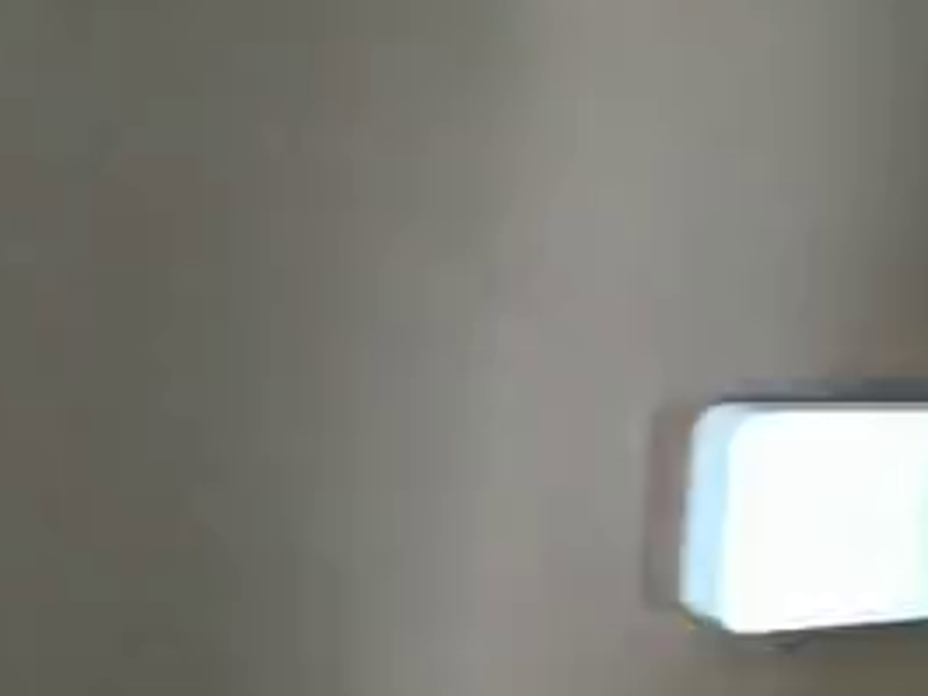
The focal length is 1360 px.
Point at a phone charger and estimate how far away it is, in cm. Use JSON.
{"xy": [831, 519], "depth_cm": 52.8}
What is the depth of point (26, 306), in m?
0.43
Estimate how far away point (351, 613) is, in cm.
49.0
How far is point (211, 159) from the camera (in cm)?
44.5
